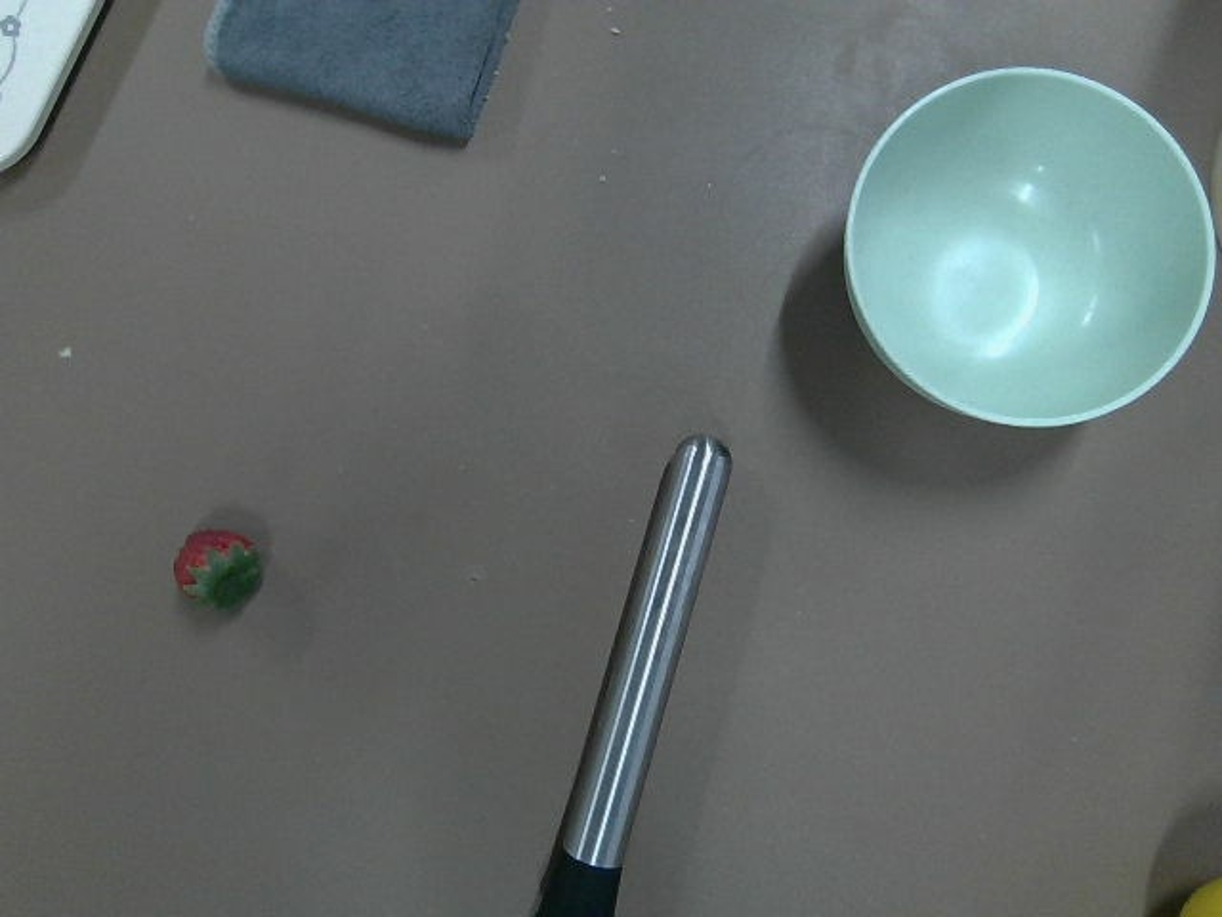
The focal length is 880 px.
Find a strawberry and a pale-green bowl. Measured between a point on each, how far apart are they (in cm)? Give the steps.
Strawberry: at (218, 572), depth ~ 34.8 cm
Pale-green bowl: at (1028, 234), depth ~ 36.4 cm
Difference in the image plane ~ 35.4 cm
Depth difference = 36.4 - 34.8 = 1.6 cm
Distance = sqrt(difference in the image plane**2 + depth difference**2) = sqrt(35.4**2 + 1.6**2) = 35.4 cm
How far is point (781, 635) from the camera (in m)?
0.366
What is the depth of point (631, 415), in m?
0.375
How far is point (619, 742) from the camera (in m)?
0.344
